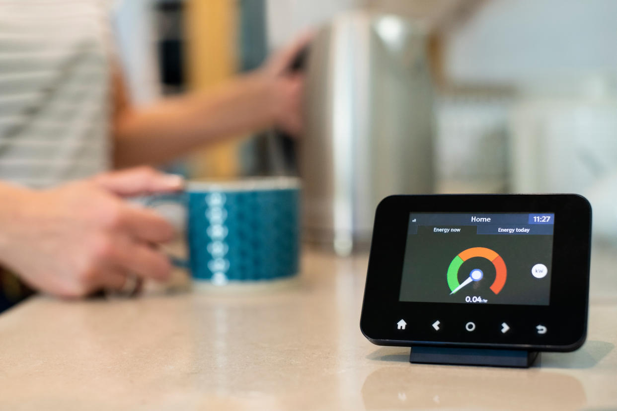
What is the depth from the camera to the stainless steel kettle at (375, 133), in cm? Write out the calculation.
Edges: (361, 12), (361, 249)
True size across the line of sight ~ 31.2 cm
Size in the image = 249 - 12 = 237 px
Focal length ~ 610 px
Distance = focal length * true size / size in the image = 610 * 31.2 / 237 = 80.3 cm
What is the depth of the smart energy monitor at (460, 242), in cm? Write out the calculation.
Edges: (367, 272), (589, 272)
True size across the line of sight ~ 12.6 cm
Size in the image = 589 - 367 = 222 px
Distance = focal length * true size / size in the image = 610 * 12.6 / 222 = 34.6 cm
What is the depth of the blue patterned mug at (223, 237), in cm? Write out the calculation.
Edges: (147, 204), (299, 204)
True size across the line of sight ~ 14.6 cm
Size in the image = 299 - 147 = 152 px
Distance = focal length * true size / size in the image = 610 * 14.6 / 152 = 58.6 cm
